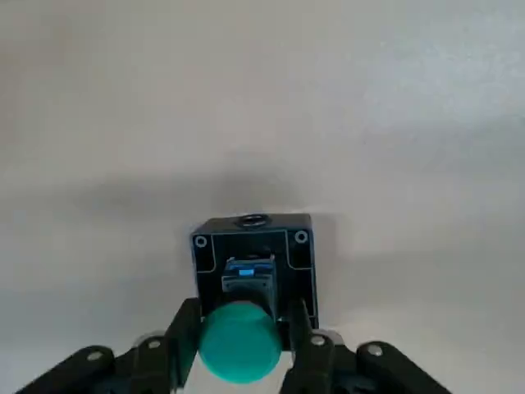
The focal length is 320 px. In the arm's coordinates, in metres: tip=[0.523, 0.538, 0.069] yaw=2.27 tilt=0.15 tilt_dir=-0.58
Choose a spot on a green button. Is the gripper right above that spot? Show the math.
Green button: at (241, 343)
Where the gripper would land: (246, 309)
Offset right in the picture ≈ 0.002 m
Offset up in the picture ≈ -0.003 m
Picture right, in the arm's axes = (cos(yaw), sin(yaw)) = (cos(2.27), sin(2.27)) = (-0.644, 0.765)
Picture up, in the arm's axes = (-sin(yaw), cos(yaw)) = (-0.765, -0.644)
Move = offset right · picture right + offset up · picture up = 0.002 · (-0.644, 0.765) + (-0.003) · (-0.765, -0.644) = (0.001, 0.003) m
New position = tip + move = (0.523, 0.538) + (0.001, 0.003) = (0.524, 0.541) m
Length of the move = √(0.001² + 0.003²) = 0.003 m
Lined up (within 0.02 m)? 0.003 < 0.02, so yes
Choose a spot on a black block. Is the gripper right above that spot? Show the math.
Black block: at (254, 239)
Where the gripper would land: (246, 309)
Offset right in the picture ≈ -0.001 m
Offset up in the picture ≈ 0.027 m
Picture right, in the arm's axes = (cos(yaw), sin(yaw)) = (cos(2.27), sin(2.27)) = (-0.644, 0.765)
Picture up, in the arm's axes = (-sin(yaw), cos(yaw)) = (-0.765, -0.644)
Move = offset right · picture right + offset up · picture up = -0.001 · (-0.644, 0.765) + 0.027 · (-0.765, -0.644) = (-0.020, -0.018) m
New position = tip + move = (0.523, 0.538) + (-0.020, -0.018) = (0.503, 0.520) m
Length of the move = √((-0.020)² + (-0.018)²) = 0.027 m
Lined up (within 0.02 m)? 0.027 ≥ 0.02, so no
